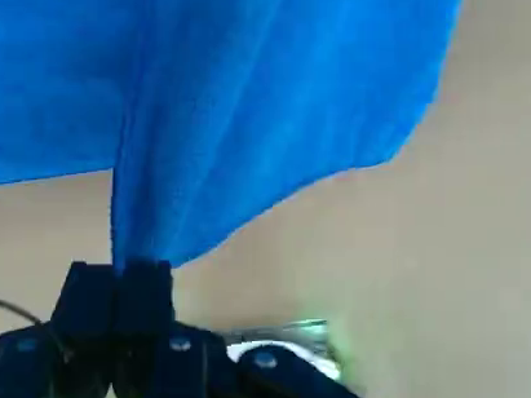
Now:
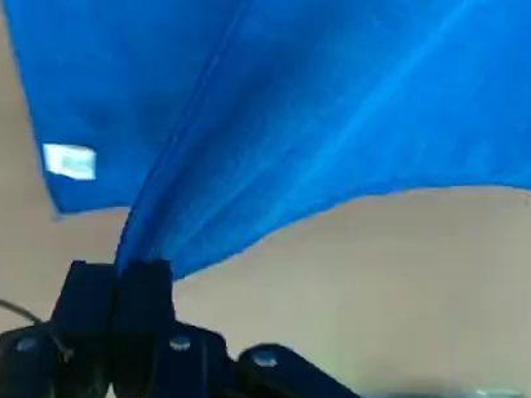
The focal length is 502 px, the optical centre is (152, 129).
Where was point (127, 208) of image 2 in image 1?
out of view
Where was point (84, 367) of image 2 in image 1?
on the gripper
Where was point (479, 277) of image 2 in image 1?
[260, 227]
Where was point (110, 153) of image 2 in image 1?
out of view
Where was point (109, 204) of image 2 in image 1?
out of view
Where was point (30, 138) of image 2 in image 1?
out of view
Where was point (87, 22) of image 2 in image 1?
out of view
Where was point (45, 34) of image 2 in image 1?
out of view
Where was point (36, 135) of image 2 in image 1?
out of view
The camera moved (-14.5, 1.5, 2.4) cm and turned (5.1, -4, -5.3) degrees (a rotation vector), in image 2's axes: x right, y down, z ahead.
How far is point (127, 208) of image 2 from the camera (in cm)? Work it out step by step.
In image 1: out of view, so can't triangulate
Estimated depth ≈ 37.5 cm
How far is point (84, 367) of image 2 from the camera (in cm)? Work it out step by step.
In image 1: it moves with the camera, so can't triangulate
Estimated depth ≈ 11.2 cm
